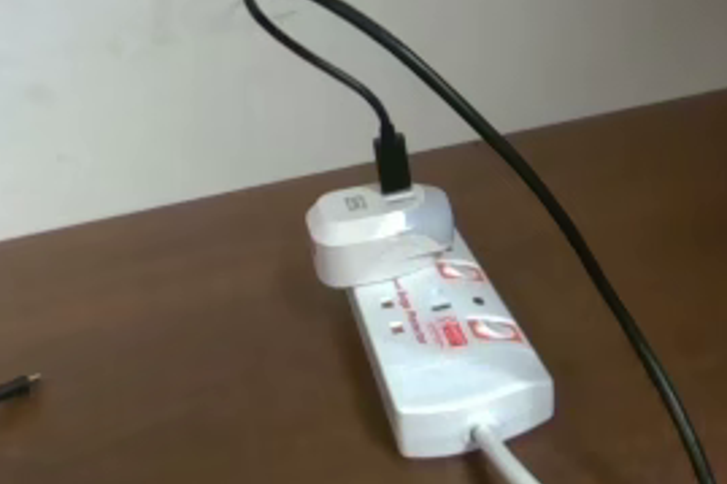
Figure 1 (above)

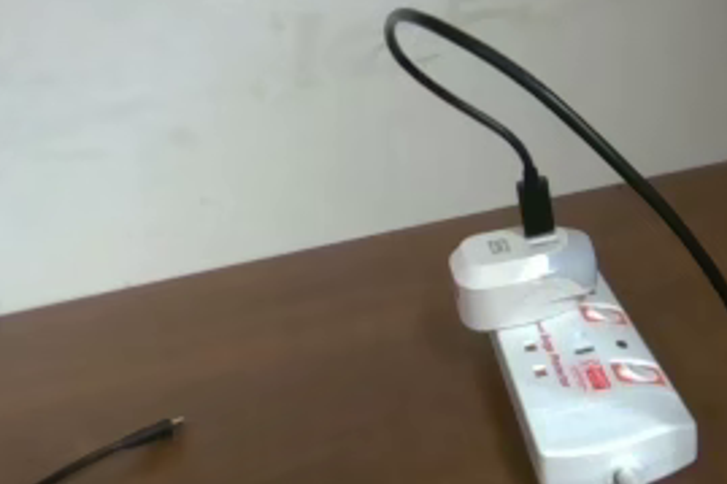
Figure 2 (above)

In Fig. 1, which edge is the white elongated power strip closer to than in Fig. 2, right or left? left
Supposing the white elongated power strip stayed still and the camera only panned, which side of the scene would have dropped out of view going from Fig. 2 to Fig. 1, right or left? left
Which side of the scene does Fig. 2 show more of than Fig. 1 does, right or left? left
